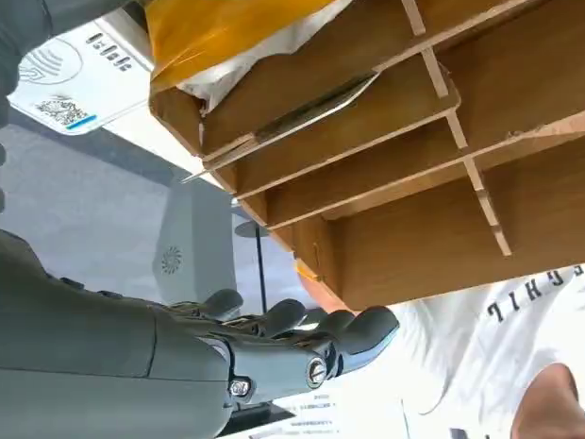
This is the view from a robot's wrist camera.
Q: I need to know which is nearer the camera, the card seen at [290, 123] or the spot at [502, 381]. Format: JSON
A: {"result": "card seen at [290, 123]"}
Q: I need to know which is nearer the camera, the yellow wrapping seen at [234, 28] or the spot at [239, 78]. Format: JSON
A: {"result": "yellow wrapping seen at [234, 28]"}
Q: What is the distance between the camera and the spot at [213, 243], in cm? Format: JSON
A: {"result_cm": 136.3}
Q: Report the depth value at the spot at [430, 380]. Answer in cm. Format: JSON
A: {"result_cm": 68.8}
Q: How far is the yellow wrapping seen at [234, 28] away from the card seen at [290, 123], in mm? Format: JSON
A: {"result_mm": 40}
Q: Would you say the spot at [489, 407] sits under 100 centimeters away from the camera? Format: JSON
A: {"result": true}
